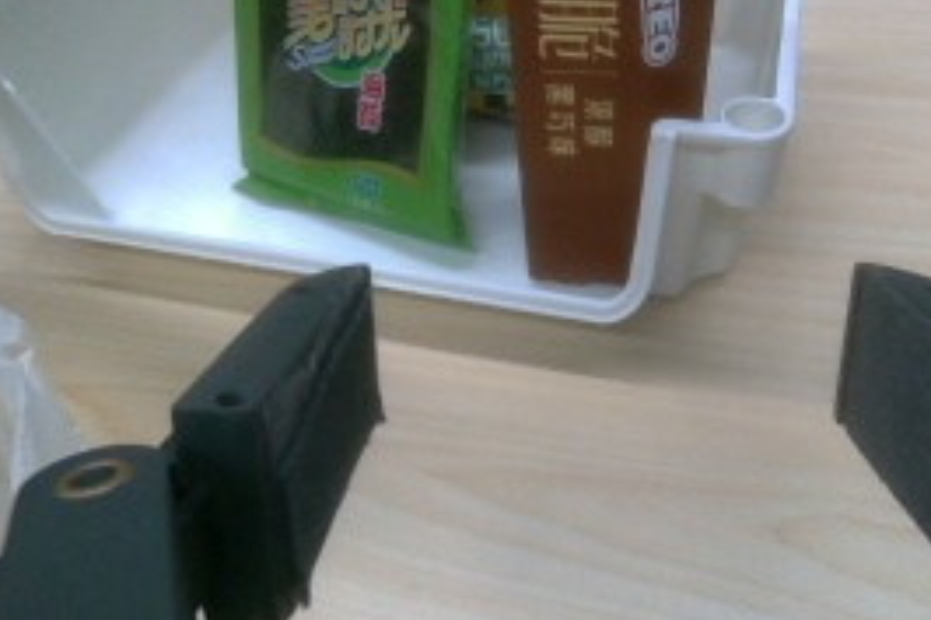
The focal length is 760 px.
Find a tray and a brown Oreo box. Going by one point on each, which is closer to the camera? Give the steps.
Tray: pixel (26, 138), depth ≈ 26.8 cm
Brown Oreo box: pixel (607, 54), depth ≈ 20.2 cm
Depths: 20.2 < 26.8
Closer to the camera: brown Oreo box
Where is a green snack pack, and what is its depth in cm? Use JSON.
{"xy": [365, 36], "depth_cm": 26.3}
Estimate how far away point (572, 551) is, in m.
0.205
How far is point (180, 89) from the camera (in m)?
0.369
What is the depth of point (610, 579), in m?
0.199
